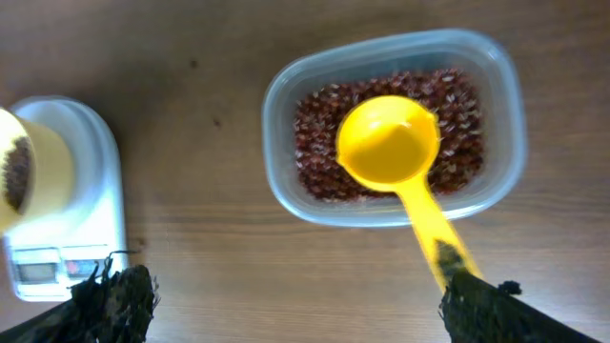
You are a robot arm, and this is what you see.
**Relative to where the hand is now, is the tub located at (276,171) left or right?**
Left.

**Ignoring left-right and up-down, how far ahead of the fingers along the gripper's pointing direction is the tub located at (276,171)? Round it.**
Approximately 13 centimetres.

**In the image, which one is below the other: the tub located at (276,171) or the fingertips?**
The fingertips.

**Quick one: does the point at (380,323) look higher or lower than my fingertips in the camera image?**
Lower.

